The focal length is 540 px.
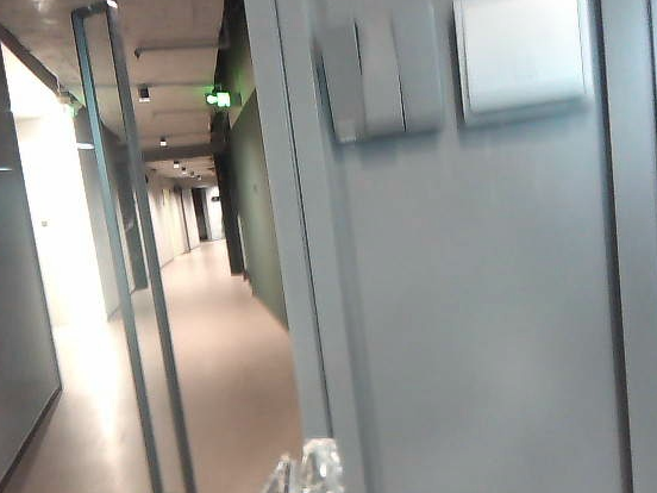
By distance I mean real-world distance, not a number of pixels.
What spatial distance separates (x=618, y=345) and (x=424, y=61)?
0.783ft

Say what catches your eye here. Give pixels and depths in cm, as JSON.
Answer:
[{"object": "larger white square plate", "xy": [520, 47], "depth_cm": 35.9}, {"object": "grey wall panel", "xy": [488, 329], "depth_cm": 39.7}, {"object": "grey multi-rocker switch plate", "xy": [380, 79], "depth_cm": 38.9}]

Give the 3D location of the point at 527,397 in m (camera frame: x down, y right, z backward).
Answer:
(0.111, 0.147, -0.393)

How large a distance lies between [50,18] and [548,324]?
3603mm

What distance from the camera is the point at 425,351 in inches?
16.38

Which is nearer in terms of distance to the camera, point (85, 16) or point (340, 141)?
point (340, 141)

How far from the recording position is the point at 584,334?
37.4cm

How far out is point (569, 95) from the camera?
357mm

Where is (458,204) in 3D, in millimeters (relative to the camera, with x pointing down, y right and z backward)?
(-31, 95, -393)

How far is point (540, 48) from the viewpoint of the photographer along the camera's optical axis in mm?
357

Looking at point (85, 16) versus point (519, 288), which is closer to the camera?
point (519, 288)

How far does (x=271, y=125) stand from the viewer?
42.7cm

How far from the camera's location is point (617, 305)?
14.35 inches

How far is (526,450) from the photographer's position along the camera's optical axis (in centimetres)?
39.8

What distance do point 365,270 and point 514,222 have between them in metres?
0.117

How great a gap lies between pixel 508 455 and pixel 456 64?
29.0cm

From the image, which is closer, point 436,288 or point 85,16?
point 436,288

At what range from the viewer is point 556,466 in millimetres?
391
